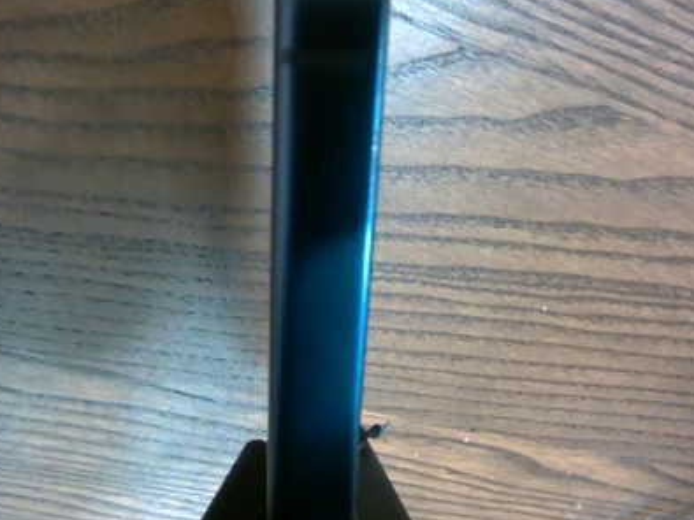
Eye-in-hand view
the spot at pixel (199, 55) distance from lens (cm): 14
the spot at pixel (90, 9) distance from lens (cm): 13
the spot at pixel (167, 274) distance from lens (cm): 16
